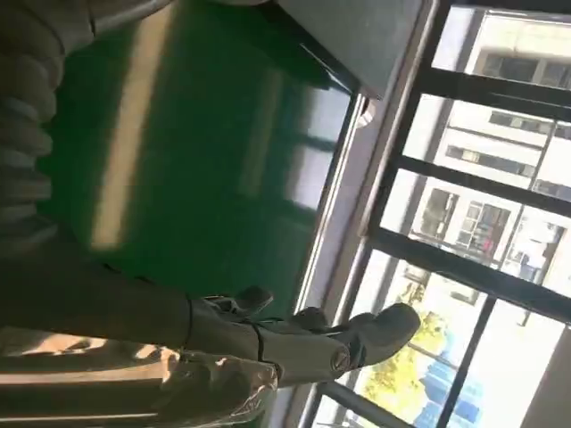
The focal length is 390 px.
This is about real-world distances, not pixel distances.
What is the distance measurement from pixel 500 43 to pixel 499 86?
335 millimetres

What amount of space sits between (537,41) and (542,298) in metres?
1.566

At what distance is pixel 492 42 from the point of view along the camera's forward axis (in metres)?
2.412

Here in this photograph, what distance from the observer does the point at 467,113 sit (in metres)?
2.431

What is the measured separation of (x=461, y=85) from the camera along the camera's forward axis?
2.408 m

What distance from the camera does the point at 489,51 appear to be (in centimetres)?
242.0

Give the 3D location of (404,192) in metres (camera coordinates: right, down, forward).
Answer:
(0.800, -0.147, 2.537)

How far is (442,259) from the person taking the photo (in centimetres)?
228.8

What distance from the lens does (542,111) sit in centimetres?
216.8

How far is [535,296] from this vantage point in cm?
201.3

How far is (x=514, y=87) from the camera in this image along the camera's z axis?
2242 millimetres

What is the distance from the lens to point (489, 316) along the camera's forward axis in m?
2.127

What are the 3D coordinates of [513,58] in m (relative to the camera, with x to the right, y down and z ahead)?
(1.447, -0.991, 2.333)

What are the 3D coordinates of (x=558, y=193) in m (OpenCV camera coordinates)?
(1.587, -0.123, 2.110)
